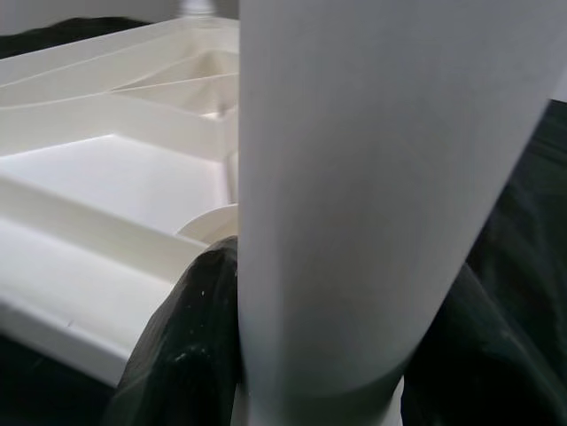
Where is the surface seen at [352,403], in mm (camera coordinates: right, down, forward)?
(12, 33, 60)

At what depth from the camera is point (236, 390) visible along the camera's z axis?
0.07 m

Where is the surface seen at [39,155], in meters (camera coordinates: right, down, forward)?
(-0.177, -0.038, 0.257)

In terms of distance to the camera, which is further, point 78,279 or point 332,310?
point 78,279

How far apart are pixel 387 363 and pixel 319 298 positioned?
0.02 meters

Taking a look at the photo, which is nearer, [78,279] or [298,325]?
[298,325]

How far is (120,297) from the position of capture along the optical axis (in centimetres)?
13.8

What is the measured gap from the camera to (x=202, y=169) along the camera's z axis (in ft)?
0.83

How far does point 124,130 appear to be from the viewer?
285 millimetres

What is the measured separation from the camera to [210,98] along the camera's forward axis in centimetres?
30.8

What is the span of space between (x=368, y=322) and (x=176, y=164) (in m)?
0.23

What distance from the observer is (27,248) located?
15.6 centimetres

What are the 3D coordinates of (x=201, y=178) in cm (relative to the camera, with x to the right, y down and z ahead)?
(-5.6, -2.0, 24.3)

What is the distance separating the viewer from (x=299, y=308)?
0.05 metres

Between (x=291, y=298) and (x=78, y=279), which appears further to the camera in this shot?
(x=78, y=279)

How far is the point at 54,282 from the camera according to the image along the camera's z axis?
142 millimetres

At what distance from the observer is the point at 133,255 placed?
0.15 metres

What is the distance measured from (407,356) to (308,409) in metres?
0.02

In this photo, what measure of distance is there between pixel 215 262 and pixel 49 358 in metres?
0.11

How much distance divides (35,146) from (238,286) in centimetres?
27.4

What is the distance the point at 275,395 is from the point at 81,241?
0.13 metres
